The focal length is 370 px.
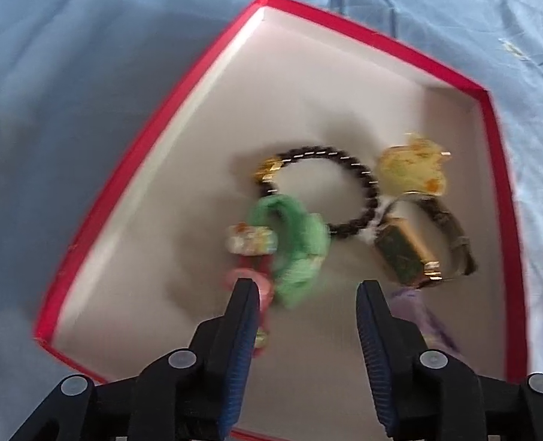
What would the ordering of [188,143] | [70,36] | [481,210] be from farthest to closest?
[70,36]
[481,210]
[188,143]

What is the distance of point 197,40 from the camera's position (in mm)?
269

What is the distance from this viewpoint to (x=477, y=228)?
0.210 meters

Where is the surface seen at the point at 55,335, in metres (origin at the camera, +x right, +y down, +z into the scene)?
(-0.085, 0.046, 0.122)

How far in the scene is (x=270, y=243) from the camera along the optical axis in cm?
16.2

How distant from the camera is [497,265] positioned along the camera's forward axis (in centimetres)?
19.0

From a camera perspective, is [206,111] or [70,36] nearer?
[206,111]

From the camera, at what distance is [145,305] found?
0.492ft

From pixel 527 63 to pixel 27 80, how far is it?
0.552 m

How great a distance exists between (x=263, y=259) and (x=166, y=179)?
6.7cm

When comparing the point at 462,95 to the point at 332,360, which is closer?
the point at 332,360

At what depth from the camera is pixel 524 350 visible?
0.146 m

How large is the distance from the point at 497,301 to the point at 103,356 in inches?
7.96

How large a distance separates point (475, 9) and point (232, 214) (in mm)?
470

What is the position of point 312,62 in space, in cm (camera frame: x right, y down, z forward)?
(3.0, -12.0, 26.1)

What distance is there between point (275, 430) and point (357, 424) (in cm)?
3.6

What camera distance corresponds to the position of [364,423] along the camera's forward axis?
141 millimetres

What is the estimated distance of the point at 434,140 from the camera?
0.248 meters

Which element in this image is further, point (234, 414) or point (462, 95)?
point (462, 95)

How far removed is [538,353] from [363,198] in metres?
0.147

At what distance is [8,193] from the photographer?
181 millimetres

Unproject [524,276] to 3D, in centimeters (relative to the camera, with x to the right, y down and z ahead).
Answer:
(13.8, 3.3, 16.8)

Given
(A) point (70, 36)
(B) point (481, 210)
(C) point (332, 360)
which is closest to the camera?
(C) point (332, 360)
